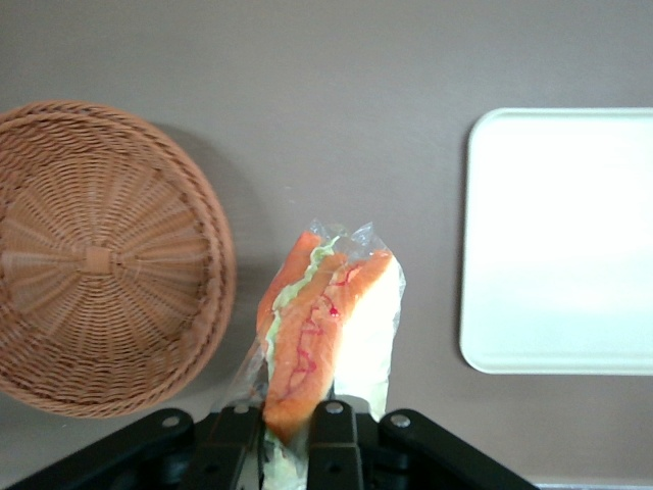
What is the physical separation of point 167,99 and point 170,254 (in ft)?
0.504

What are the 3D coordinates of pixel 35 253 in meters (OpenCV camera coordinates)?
(-0.298, 0.003, 0.398)

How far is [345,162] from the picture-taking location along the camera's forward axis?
39.5 cm

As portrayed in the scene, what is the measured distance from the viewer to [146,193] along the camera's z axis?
0.386 meters

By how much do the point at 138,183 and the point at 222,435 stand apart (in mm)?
343

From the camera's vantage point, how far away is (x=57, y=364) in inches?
15.91

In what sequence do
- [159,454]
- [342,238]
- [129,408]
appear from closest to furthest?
1. [159,454]
2. [342,238]
3. [129,408]

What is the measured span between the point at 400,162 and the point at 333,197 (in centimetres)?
7.5

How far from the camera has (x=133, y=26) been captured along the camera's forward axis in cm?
38.2

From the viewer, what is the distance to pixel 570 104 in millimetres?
383

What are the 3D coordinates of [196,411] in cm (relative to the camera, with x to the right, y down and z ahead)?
(-14.6, 17.7, 43.1)

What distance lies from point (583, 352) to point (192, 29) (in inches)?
20.22

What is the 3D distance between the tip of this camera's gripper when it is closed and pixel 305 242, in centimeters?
6.4

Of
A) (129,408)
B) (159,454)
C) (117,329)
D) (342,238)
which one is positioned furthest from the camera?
(117,329)

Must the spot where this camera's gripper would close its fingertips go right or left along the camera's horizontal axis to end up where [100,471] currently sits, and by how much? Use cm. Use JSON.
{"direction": "left", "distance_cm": 4.0}

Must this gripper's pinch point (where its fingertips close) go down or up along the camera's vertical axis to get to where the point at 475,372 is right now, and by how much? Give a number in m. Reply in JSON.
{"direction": "down", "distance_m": 0.077}

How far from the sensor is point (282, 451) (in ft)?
0.378

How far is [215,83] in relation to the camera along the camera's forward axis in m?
0.387

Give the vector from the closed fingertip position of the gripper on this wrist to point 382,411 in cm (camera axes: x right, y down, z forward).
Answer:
(3.4, 1.6, 0.3)

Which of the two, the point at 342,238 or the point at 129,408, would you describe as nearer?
the point at 342,238

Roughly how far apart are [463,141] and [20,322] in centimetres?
48.8

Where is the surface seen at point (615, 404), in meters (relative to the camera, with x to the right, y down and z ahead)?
(0.307, 0.165, 0.422)

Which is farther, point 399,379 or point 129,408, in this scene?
point 399,379

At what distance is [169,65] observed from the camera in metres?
0.386

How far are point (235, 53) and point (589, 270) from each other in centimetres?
41.5

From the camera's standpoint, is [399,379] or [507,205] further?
[399,379]

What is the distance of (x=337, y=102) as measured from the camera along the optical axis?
1.272 feet
